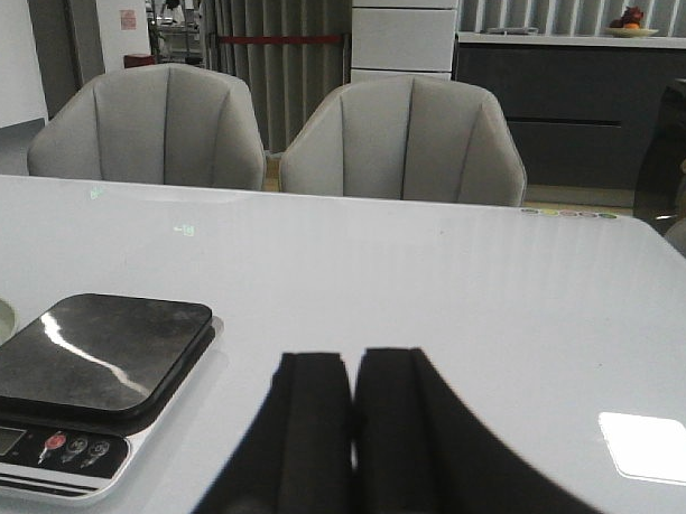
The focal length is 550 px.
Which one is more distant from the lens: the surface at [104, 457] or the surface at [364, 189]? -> The surface at [364, 189].
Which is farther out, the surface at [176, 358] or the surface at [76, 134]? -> The surface at [76, 134].
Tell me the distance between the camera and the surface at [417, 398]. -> ~93 mm.
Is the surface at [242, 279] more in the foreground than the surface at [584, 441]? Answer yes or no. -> No.
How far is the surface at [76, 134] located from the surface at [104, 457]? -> ~1017 mm.
